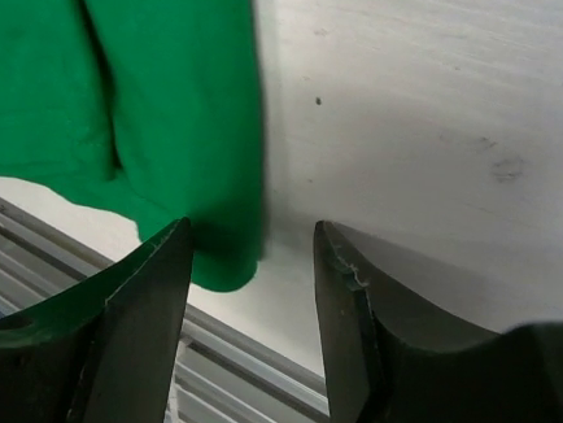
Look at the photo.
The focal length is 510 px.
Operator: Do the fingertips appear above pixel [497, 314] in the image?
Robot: yes
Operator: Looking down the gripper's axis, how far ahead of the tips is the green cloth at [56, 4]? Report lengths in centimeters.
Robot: 6
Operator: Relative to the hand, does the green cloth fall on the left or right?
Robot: left
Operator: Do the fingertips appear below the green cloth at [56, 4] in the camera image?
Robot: yes
